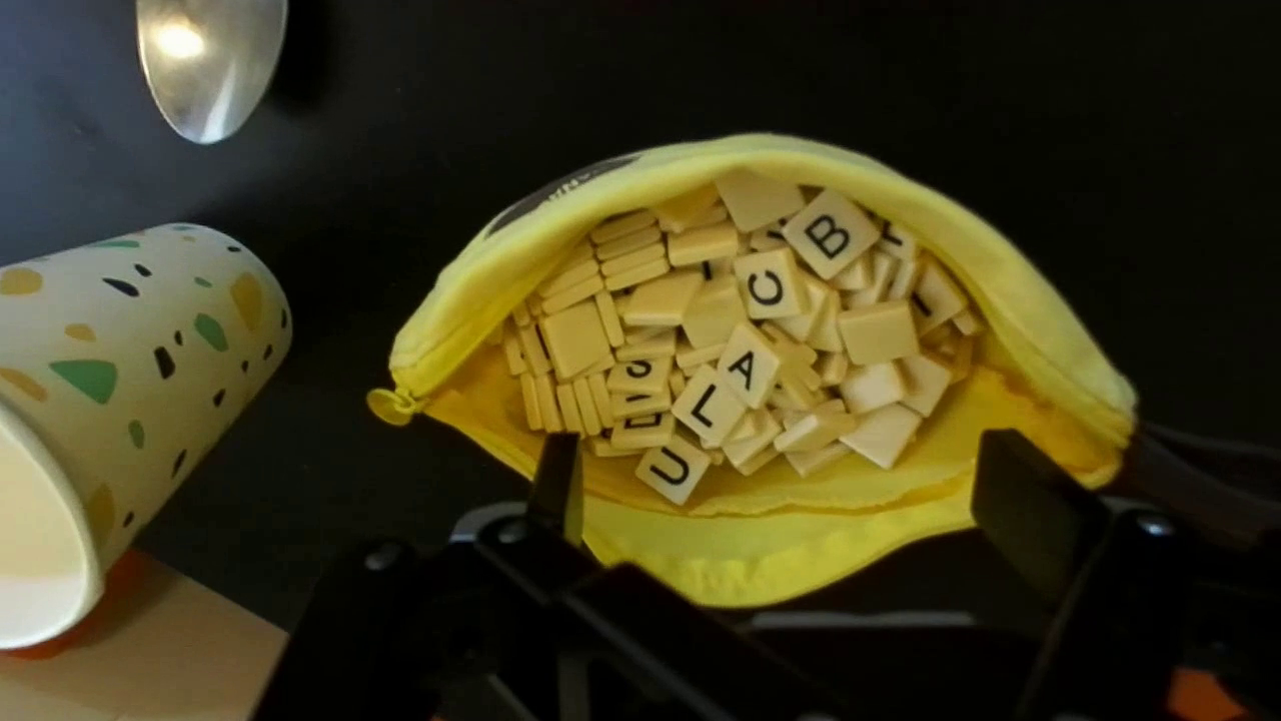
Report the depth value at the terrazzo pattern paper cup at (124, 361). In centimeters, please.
Looks like 17.9 cm.
